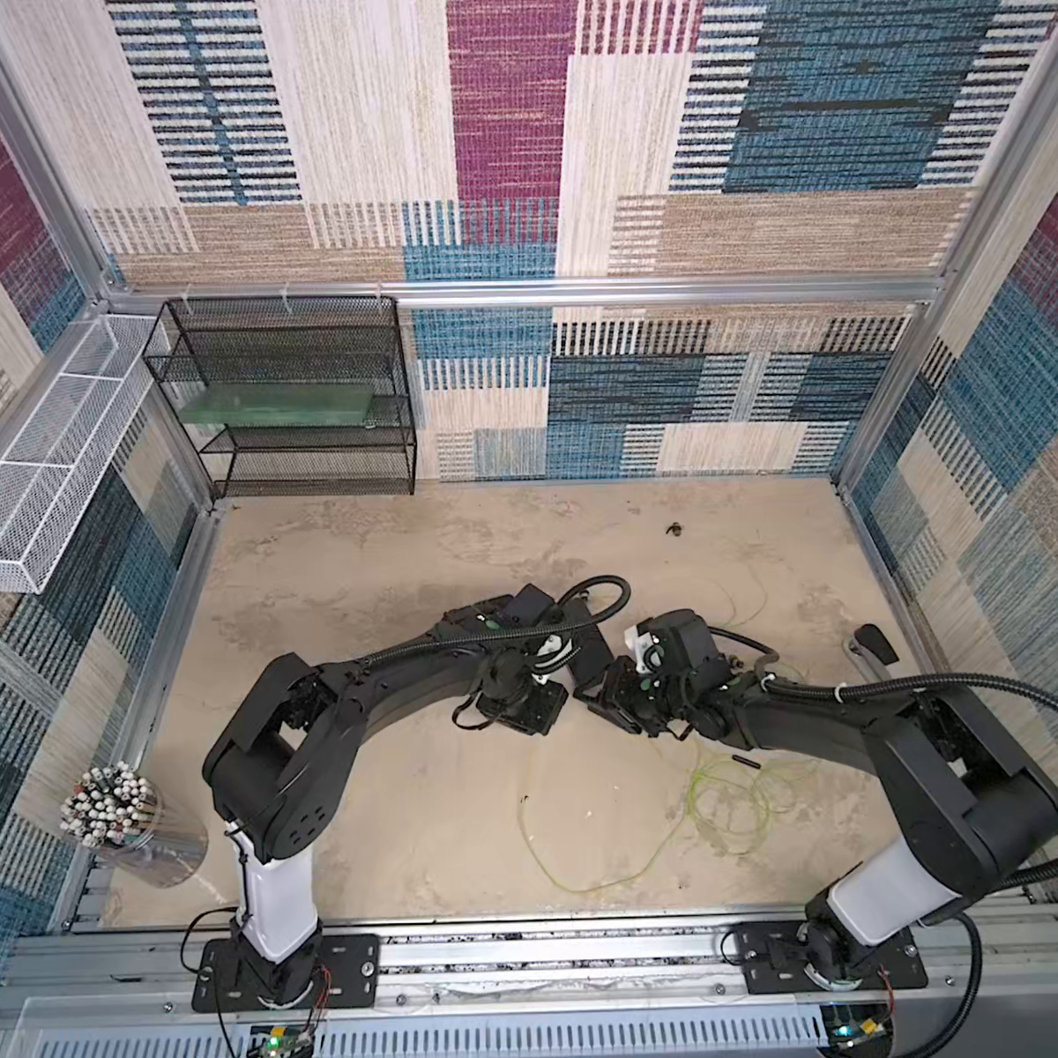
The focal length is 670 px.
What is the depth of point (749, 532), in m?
1.164
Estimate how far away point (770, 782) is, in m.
0.888
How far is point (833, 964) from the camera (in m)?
0.664
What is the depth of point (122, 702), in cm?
99.9
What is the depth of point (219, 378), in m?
1.086
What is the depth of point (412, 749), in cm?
92.9
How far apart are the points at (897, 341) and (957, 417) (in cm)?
16.8
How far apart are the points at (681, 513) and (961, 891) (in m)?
0.783
